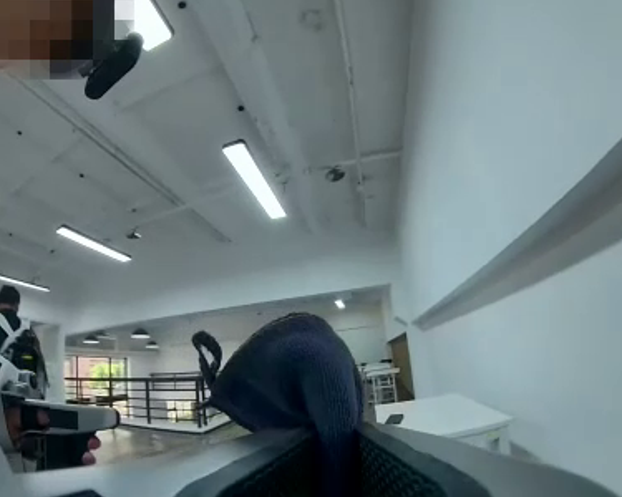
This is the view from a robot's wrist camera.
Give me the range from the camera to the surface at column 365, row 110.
That's 2.21 metres.
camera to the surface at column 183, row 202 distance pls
The depth is 3.74 metres.
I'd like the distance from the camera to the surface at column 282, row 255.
4.43 metres.
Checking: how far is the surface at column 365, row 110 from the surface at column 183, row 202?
Somewhere around 2.93 metres.
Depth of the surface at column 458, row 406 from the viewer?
That's 1.08 metres.
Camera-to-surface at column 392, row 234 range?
The depth is 4.10 metres.
